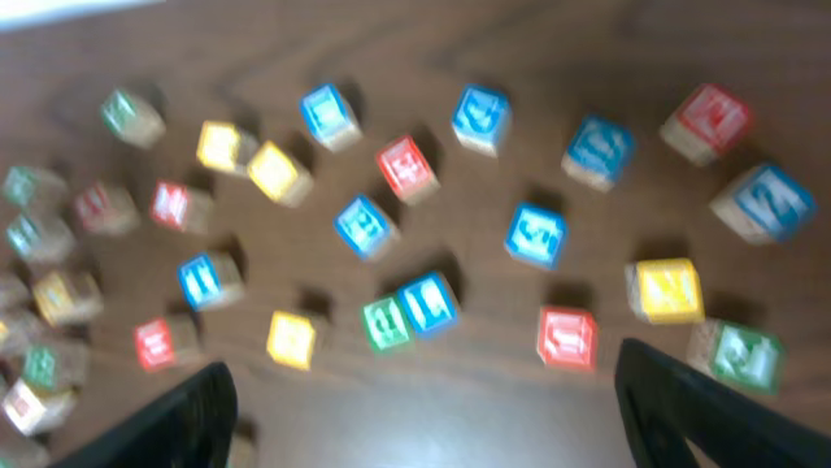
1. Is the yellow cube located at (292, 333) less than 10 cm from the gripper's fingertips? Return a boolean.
false
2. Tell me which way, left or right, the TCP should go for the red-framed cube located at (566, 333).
That's right.
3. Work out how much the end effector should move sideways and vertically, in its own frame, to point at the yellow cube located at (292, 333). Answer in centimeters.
To center the yellow cube located at (292, 333) on the tool axis, the gripper moves 8.6 cm to the left and 11.9 cm down.
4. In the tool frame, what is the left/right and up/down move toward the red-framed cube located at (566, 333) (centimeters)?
It's 9.5 cm to the right and 9.3 cm down.
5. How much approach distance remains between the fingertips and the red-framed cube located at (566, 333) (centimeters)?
I'd say 13.8 cm.
